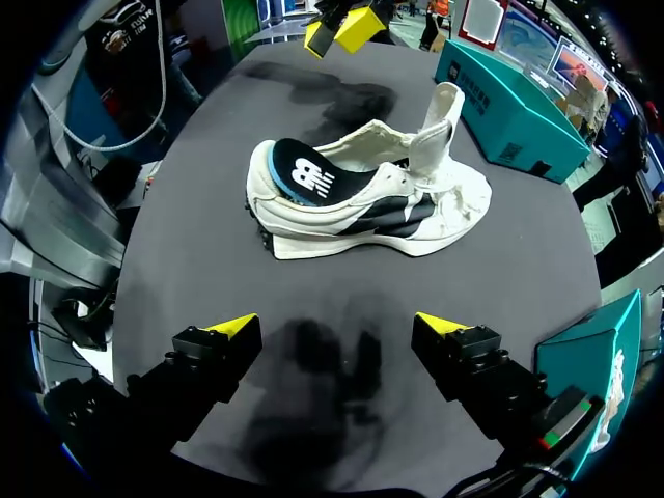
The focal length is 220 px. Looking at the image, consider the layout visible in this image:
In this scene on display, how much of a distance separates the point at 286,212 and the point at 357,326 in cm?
13.1

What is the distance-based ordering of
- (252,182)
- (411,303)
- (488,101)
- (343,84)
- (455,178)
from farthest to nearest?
(343,84) → (488,101) → (411,303) → (455,178) → (252,182)

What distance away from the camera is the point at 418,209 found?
0.196m

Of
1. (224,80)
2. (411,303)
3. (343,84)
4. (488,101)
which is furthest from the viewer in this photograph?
(224,80)

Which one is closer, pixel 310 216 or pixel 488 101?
pixel 310 216

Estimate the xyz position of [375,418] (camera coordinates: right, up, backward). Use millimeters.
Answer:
(39, -184, -167)

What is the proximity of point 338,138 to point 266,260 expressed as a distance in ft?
0.719

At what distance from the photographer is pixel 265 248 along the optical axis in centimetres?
24.5

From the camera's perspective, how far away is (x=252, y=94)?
399mm

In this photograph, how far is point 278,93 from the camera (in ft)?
1.296

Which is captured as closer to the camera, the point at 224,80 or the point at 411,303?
the point at 411,303

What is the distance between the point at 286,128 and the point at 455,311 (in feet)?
1.219

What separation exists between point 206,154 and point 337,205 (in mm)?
295

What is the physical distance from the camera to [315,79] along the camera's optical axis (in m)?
0.426

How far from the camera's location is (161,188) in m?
0.285

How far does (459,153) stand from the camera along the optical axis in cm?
32.5

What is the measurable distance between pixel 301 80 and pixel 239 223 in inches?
15.66

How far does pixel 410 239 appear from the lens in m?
0.219

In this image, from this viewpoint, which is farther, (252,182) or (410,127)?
(410,127)

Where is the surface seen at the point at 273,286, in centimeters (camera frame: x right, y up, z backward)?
(-6.8, -5.2, -22.6)

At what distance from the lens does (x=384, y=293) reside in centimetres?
22.6

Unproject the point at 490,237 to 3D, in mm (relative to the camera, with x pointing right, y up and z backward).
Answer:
(216, 2, -256)

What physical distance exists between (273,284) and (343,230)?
0.326 ft
